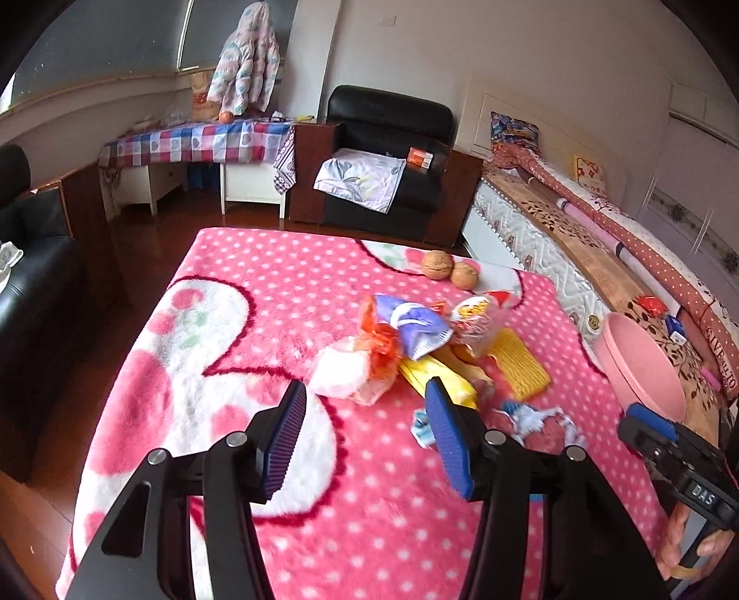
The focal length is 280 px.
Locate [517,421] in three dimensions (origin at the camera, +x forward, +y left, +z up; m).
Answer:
(0.191, -0.118, -0.085)

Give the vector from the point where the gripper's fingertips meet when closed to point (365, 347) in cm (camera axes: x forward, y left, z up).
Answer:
(5.0, 0.1, 1.3)

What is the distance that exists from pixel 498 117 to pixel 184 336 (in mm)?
2080

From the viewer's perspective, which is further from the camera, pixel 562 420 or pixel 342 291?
pixel 342 291

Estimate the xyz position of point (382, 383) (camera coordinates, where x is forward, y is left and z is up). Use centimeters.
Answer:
(18.8, -1.0, -4.7)

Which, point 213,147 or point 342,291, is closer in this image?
point 342,291

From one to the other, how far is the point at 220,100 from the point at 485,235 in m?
1.601

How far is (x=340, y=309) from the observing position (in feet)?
0.903

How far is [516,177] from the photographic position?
1291 millimetres

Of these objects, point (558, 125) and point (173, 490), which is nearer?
point (173, 490)

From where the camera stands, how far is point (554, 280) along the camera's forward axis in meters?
0.750

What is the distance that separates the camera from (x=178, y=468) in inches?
2.46

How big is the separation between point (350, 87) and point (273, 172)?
2.798ft

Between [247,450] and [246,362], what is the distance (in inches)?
5.91

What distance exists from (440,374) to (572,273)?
29.79 inches

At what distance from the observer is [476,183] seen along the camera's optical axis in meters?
1.272

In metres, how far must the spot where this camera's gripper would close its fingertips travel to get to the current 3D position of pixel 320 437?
0.075

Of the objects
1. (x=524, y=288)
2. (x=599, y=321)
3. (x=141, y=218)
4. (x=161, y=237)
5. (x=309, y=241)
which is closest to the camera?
(x=309, y=241)

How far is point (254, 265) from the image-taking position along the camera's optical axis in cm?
29.7

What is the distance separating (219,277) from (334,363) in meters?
0.179

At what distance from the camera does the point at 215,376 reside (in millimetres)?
192

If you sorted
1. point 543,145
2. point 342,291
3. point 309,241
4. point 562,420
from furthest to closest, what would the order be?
point 543,145 > point 309,241 > point 342,291 > point 562,420

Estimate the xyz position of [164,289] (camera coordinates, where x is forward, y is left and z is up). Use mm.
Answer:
(948, 830, 99)

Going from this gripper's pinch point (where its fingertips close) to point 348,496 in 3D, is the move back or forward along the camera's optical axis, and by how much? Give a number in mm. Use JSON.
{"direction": "forward", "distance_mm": 19}

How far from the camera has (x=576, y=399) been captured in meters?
0.239

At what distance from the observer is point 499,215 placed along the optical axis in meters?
1.110

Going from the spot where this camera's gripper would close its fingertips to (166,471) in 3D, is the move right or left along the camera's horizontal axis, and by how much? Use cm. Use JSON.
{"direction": "left", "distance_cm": 5.5}
